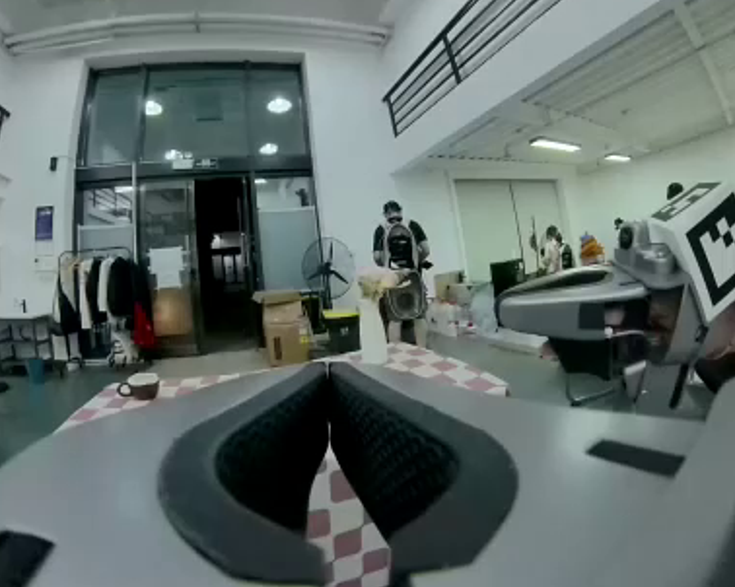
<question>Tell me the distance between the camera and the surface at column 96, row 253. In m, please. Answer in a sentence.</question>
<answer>The camera is separated from the surface at column 96, row 253 by 2.84 m.</answer>
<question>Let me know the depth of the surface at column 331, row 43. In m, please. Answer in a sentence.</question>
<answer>The surface at column 331, row 43 lies at roughly 3.75 m from the camera.</answer>
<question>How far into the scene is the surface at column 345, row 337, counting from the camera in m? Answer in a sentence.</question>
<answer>The range from the camera to the surface at column 345, row 337 is 3.33 m.</answer>
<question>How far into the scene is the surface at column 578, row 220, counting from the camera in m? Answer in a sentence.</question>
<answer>The z-distance from the camera to the surface at column 578, row 220 is 6.16 m.</answer>
